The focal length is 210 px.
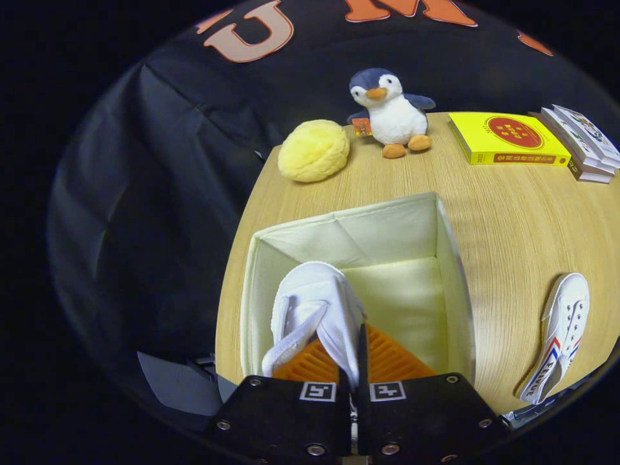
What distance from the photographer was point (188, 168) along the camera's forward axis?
2.374 ft

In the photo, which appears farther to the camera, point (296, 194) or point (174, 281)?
point (174, 281)

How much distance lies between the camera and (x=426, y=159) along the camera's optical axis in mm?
351

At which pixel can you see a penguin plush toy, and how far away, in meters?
[392,113], 0.324 meters

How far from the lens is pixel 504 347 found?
0.15 m

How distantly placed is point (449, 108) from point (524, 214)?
454 mm

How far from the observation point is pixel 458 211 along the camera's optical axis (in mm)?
275

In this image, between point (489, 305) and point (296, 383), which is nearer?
point (296, 383)

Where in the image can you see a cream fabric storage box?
(449,258)

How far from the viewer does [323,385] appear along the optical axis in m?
0.06

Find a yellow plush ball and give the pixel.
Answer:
[314, 150]

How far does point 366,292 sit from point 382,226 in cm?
14.9

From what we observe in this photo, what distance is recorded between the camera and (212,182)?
78.0 cm

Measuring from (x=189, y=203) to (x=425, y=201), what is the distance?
85.4 cm

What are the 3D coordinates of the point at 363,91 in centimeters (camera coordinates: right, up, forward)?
(7.9, 29.9, 29.8)

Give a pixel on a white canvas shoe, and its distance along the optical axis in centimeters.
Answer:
[320, 310], 12.3 centimeters

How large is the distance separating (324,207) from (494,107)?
614mm

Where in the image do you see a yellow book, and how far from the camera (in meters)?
(507, 139), 0.236 meters

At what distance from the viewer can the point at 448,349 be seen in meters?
0.19

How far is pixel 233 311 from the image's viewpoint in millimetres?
432

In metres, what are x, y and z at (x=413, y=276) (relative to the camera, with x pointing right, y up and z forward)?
(0.143, -0.072, 0.266)

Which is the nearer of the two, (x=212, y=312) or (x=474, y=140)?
(x=474, y=140)
